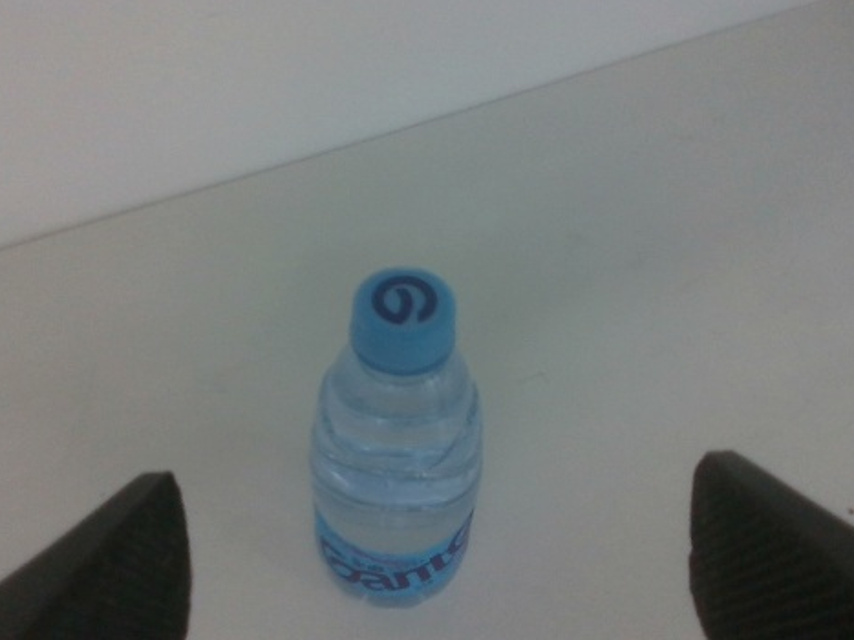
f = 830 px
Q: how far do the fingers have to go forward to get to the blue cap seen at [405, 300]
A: 5.5 inches
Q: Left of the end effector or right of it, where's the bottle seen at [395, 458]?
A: left
